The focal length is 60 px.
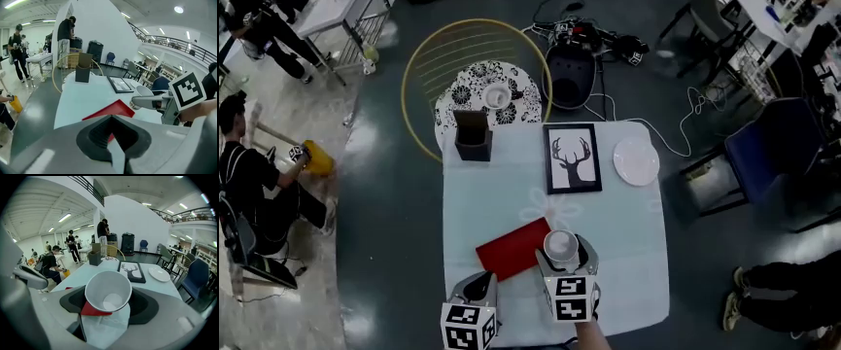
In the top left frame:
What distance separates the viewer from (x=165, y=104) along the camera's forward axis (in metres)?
0.107

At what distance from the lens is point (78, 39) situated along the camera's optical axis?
1652 millimetres

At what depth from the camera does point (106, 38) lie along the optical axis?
7.878ft

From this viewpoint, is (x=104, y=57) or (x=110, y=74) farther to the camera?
(x=104, y=57)

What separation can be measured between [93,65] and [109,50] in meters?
1.229

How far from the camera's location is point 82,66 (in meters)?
0.348

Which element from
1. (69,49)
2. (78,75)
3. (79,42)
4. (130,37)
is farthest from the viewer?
(130,37)

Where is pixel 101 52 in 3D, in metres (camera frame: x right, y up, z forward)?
(-0.284, 1.330, 2.191)

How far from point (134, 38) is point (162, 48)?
211.1cm

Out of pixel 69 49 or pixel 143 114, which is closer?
pixel 143 114

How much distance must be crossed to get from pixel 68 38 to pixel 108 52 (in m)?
1.928

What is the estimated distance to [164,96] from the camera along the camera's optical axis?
111 millimetres

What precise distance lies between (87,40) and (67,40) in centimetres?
119.8

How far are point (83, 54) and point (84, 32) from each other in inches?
110.65

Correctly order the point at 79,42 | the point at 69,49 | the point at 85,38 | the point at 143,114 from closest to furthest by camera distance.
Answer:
the point at 143,114, the point at 69,49, the point at 79,42, the point at 85,38

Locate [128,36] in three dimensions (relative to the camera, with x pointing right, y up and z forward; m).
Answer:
(1.066, 2.733, 2.615)

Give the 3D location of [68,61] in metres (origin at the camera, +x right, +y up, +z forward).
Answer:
(-1.300, 0.839, 1.721)

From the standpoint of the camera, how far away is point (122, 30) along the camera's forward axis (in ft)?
7.713

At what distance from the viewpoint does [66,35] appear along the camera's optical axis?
119.6cm

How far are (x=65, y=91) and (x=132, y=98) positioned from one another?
289 millimetres

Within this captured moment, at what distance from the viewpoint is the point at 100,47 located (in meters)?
2.049

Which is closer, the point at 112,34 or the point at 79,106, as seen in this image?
the point at 79,106

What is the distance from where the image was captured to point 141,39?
13.136 feet
